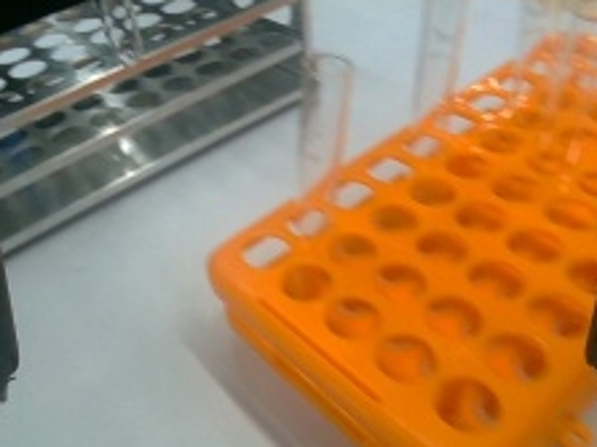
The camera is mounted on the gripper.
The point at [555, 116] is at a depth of 27 centimeters.
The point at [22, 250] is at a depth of 30 centimeters.
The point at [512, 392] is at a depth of 17 centimeters.
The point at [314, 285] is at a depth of 21 centimeters.
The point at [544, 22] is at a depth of 23 centimeters.
